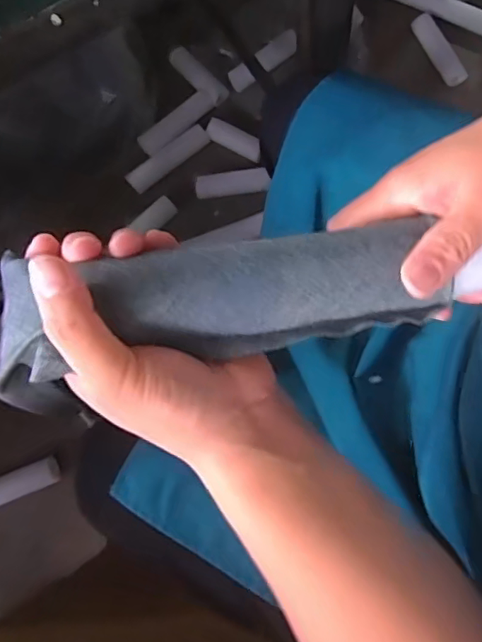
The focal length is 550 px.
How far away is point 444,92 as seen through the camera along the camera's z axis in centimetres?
103.1

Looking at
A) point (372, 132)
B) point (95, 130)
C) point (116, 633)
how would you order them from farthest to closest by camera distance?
point (95, 130), point (116, 633), point (372, 132)

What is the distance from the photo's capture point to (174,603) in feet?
2.20

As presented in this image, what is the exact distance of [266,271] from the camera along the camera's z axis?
0.798 ft

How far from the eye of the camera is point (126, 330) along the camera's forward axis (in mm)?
240

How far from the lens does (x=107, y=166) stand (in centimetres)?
101.7

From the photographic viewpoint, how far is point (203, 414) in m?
0.24

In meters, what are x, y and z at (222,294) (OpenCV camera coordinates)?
(-0.007, -0.014, 0.241)

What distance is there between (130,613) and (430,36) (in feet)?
3.57

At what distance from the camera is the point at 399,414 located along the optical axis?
417mm

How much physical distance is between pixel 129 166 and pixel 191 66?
24.8 cm

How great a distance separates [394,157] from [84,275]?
0.35 m

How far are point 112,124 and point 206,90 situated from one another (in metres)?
0.23

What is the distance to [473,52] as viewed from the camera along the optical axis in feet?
3.38

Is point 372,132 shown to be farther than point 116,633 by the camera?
No

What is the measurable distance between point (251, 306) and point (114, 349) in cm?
5.9

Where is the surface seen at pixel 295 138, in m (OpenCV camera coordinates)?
(0.052, -0.175, 0.496)

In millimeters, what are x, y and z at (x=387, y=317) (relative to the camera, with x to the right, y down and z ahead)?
(71, -4, 262)

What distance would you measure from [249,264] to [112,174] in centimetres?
86.5

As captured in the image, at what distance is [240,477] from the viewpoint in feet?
0.85

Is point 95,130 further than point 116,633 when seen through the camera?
Yes

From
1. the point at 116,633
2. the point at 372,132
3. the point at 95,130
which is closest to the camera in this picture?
the point at 372,132
